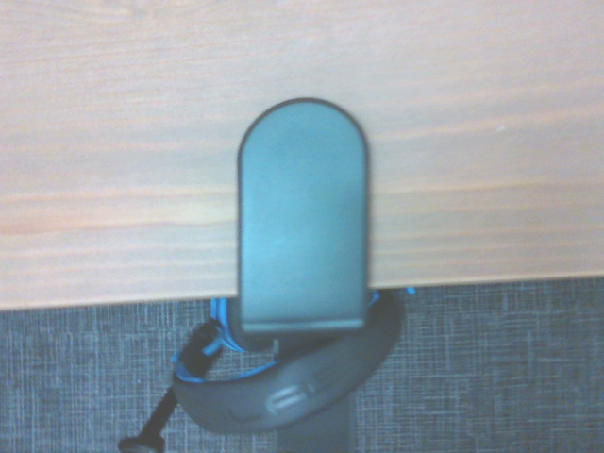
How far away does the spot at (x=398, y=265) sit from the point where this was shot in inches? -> 6.7
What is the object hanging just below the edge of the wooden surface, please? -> It is a dark headset with blue accents.
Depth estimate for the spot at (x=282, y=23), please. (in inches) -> 6.6
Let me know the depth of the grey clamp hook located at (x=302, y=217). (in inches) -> 6.5
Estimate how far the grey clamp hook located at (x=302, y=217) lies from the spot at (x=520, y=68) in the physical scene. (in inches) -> 3.0
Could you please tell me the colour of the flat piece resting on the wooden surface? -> Teal or greyish blue-green
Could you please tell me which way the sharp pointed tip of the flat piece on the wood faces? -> The flat piece has no sharp pointed tip; its end on the wood is rounded.
